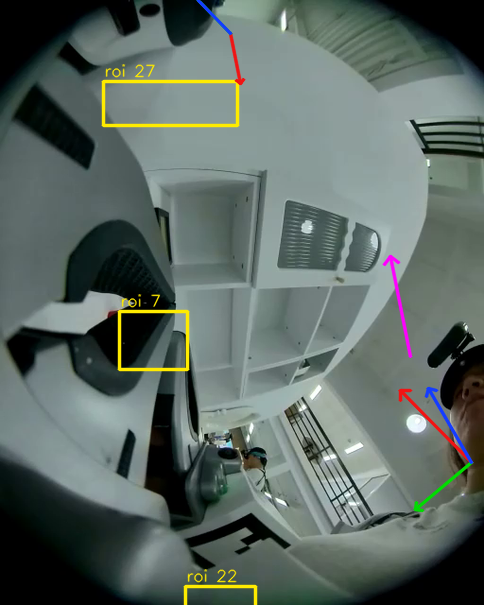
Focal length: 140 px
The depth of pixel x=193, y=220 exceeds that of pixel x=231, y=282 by 9.1 cm.
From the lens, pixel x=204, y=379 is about 85.2 cm away.
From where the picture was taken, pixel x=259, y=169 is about 26.7 cm away.
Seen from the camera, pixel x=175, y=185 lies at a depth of 30.4 cm.
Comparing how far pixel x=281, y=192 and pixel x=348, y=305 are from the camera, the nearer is pixel x=281, y=192.
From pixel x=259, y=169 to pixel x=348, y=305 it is 82.1 cm.
